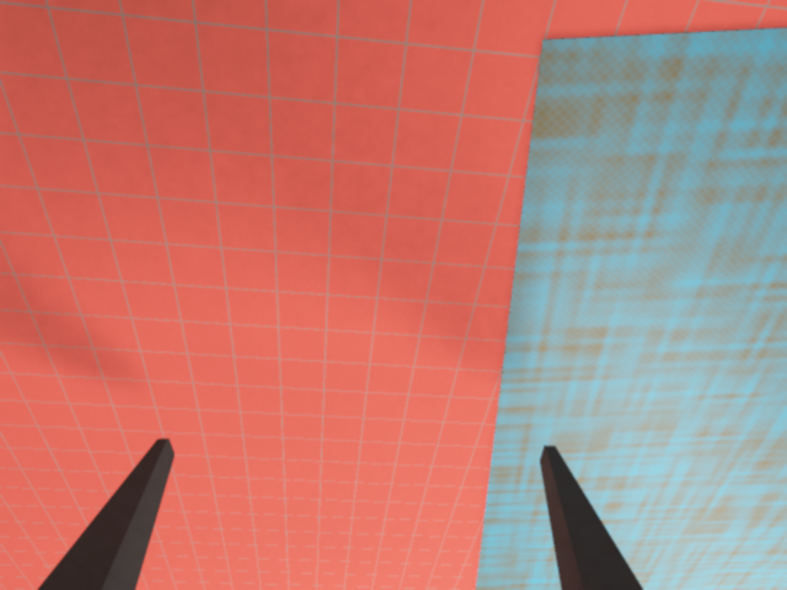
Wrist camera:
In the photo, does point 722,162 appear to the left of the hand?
no
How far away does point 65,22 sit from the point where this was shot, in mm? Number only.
78
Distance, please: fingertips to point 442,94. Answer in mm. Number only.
76
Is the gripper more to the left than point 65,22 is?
no
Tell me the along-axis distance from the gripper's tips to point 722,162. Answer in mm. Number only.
11
